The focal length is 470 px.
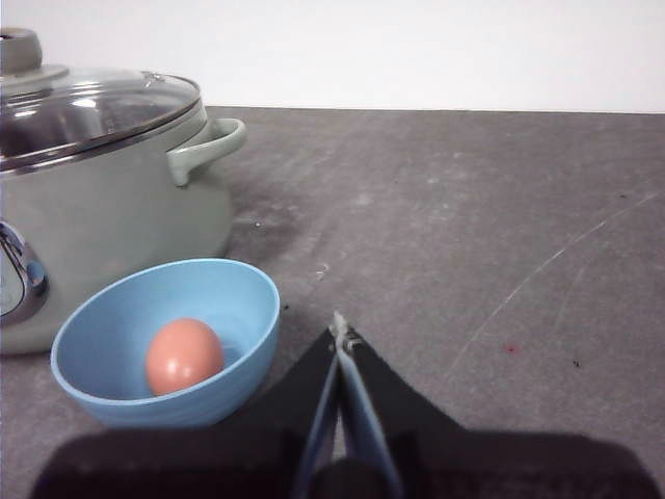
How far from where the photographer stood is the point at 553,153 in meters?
0.554

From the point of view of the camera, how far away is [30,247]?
0.861 feet

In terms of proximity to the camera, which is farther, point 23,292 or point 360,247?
point 360,247

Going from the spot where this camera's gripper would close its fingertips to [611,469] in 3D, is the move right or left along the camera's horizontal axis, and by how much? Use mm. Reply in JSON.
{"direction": "right", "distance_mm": 31}

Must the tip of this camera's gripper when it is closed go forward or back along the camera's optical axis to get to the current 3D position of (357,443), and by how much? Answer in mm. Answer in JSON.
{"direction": "back", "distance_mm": 34}

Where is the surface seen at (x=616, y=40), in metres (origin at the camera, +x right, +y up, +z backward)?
(0.369, 0.279, -0.629)

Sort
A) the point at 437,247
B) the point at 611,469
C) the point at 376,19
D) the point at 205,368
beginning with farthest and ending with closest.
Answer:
the point at 376,19
the point at 437,247
the point at 205,368
the point at 611,469

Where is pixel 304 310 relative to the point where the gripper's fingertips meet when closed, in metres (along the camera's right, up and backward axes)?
(-0.026, -0.020, -0.211)

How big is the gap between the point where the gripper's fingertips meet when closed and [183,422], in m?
0.130

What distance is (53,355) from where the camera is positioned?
0.739 feet

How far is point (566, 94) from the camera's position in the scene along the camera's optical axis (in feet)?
2.238

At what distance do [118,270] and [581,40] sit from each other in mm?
654

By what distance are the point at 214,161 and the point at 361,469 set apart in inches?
11.63

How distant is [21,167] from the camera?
0.251 meters

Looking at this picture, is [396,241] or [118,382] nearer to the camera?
[118,382]

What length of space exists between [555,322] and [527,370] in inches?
1.99

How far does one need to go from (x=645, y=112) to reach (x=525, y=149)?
228 mm

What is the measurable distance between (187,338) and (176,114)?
0.494 feet

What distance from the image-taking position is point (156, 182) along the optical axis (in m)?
0.300

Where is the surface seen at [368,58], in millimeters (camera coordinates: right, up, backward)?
(44, 301, -747)

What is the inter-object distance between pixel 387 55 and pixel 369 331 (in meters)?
0.550

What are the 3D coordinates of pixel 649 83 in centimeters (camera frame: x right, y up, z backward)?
(42.3, 22.5, -64.2)

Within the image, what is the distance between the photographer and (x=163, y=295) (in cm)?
29.8

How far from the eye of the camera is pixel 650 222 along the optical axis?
1.336 ft

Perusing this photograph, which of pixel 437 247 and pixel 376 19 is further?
pixel 376 19

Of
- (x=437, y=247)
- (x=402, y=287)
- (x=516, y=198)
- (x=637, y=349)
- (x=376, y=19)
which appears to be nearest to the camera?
(x=637, y=349)

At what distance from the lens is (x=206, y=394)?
0.219m
